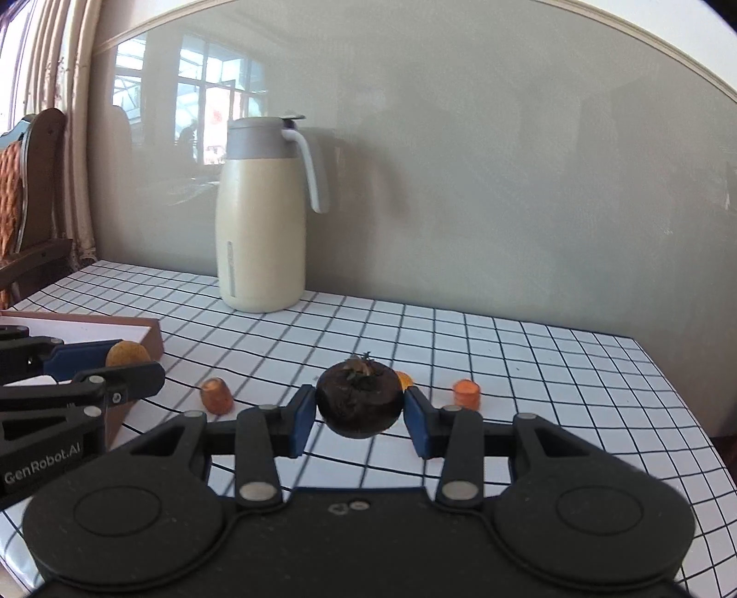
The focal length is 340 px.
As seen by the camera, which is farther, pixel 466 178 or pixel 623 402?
pixel 466 178

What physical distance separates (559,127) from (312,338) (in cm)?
47.9

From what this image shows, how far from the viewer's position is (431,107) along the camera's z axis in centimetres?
43.6

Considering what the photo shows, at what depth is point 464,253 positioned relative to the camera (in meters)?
0.515

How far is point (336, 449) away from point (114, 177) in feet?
2.515

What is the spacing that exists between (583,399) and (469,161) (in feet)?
1.199

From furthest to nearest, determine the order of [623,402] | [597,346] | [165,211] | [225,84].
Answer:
[165,211]
[225,84]
[597,346]
[623,402]

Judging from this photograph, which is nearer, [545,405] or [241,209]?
[545,405]

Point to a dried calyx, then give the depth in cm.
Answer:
(359, 370), 14.2 cm

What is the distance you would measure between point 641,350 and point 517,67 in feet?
1.625

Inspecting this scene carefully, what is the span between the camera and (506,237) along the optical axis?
19.24 inches

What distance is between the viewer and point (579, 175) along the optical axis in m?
0.420

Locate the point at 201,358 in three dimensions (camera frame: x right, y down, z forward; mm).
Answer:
(-183, 53, 367)

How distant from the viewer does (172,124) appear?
1.719ft

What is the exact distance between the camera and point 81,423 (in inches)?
3.09

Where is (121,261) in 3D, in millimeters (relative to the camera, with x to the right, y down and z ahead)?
(-576, -125, 679)

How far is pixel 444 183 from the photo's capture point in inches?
18.90

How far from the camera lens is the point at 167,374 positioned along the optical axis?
332 mm
